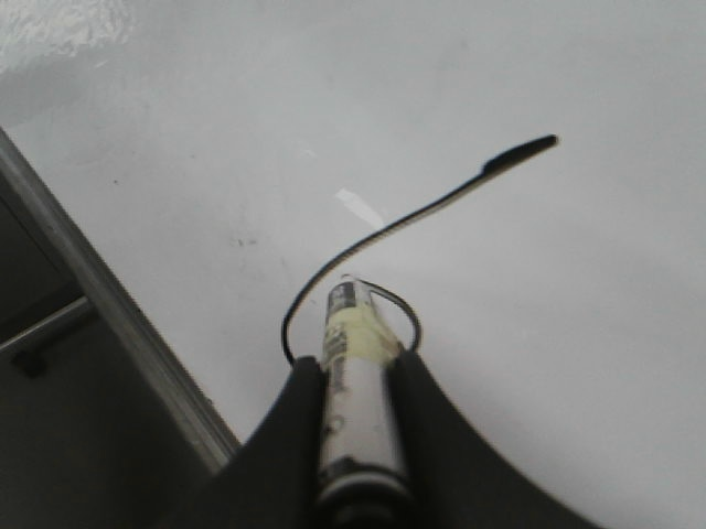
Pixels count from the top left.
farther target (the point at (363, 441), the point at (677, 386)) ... the point at (677, 386)
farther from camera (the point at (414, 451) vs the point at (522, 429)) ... the point at (522, 429)
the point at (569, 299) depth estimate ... 6.5 inches
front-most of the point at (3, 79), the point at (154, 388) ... the point at (154, 388)
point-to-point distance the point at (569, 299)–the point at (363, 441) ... 4.2 inches
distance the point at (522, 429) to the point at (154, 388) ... 6.0 inches
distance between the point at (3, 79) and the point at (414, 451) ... 14.2 inches
